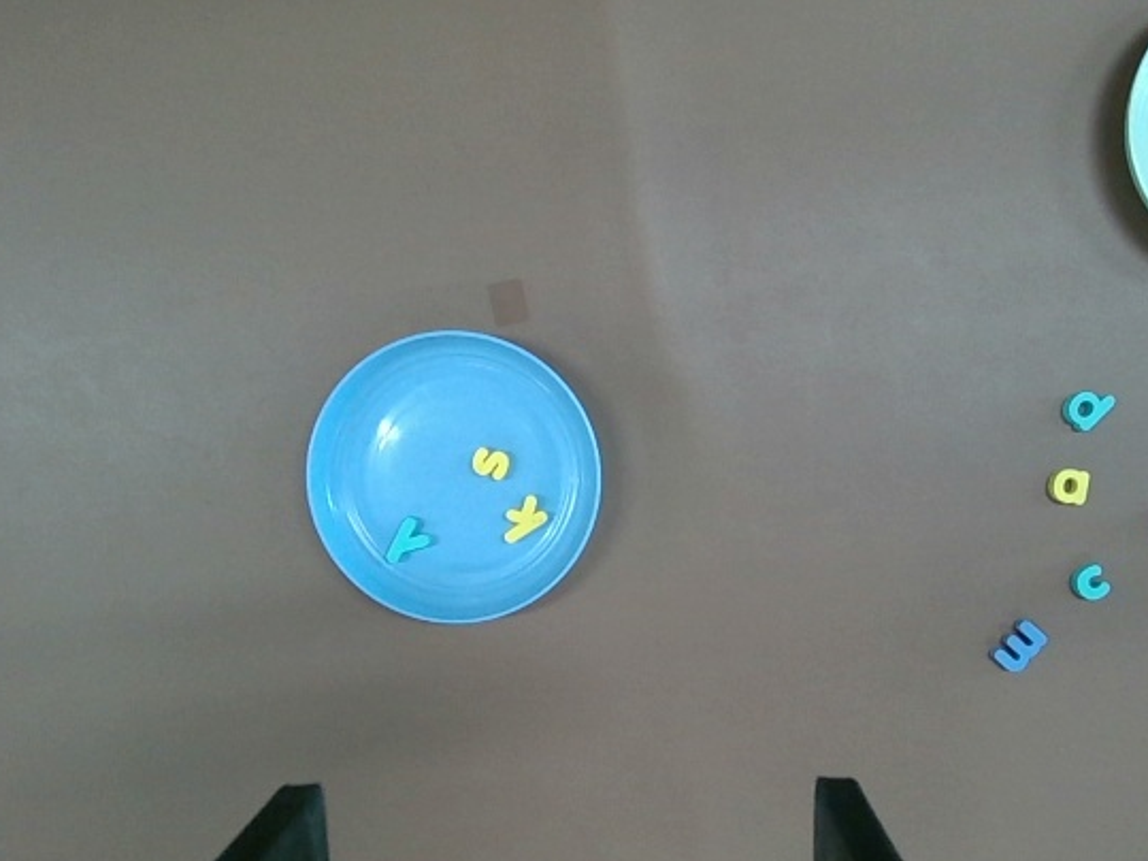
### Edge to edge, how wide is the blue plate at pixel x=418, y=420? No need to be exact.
Close to 20 cm.

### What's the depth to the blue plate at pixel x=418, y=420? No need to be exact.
I'd estimate 57 cm.

